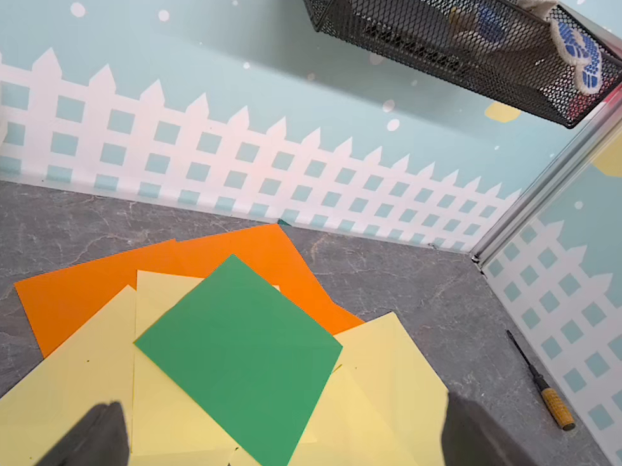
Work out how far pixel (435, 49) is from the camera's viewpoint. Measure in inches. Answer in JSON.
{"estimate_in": 15.9}
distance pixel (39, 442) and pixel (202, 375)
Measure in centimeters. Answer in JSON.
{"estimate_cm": 15.6}
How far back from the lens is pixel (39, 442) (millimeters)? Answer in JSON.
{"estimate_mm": 352}
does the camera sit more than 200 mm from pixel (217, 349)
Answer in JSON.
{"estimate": true}
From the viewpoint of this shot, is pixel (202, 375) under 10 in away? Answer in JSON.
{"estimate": false}
